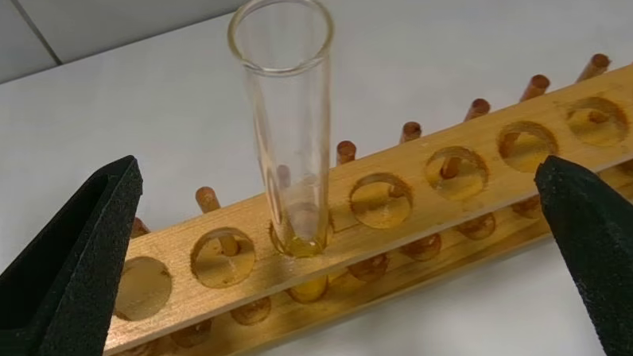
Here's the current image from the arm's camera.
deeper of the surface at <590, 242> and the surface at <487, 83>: The surface at <487, 83>.
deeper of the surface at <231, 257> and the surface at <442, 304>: The surface at <442, 304>.
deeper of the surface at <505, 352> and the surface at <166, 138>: The surface at <166, 138>.
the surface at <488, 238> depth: 9.9 inches.
